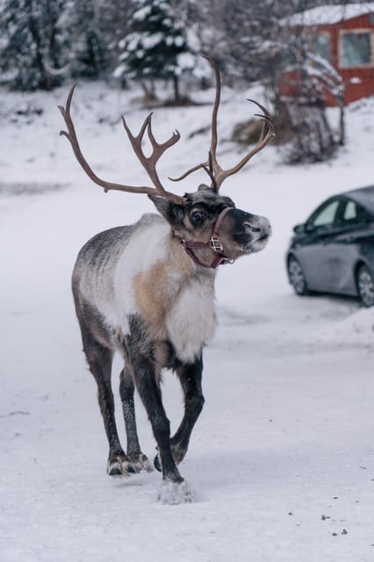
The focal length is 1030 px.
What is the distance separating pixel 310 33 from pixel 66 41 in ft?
53.0

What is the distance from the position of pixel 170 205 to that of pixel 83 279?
4.43 ft

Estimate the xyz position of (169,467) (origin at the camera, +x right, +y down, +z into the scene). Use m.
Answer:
(-0.10, 1.05, 5.80)

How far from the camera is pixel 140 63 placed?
1486 inches

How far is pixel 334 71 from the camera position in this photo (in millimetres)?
29719

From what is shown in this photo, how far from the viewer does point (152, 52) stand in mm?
37344

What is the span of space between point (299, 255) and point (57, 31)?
28.4 metres

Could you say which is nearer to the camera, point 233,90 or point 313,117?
point 313,117

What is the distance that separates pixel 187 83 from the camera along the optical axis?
39281mm

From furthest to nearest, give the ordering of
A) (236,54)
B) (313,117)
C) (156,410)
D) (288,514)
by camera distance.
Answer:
1. (236,54)
2. (313,117)
3. (156,410)
4. (288,514)

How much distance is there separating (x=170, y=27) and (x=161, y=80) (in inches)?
125

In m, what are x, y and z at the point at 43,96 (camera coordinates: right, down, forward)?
(-5.65, -7.28, 40.59)

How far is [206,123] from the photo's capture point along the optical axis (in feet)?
108

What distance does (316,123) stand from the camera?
2820cm

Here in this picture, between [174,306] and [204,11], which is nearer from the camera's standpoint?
[174,306]

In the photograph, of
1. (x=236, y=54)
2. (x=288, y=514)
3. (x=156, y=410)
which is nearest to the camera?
(x=288, y=514)

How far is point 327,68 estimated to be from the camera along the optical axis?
2894 cm

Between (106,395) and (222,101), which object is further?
(222,101)

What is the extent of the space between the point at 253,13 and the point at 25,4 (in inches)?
595

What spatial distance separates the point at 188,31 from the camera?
122 feet

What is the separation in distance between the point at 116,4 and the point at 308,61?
11608mm

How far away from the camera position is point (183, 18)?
3753 cm

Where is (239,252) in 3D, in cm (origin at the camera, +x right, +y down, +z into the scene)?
(29, -16, 582)
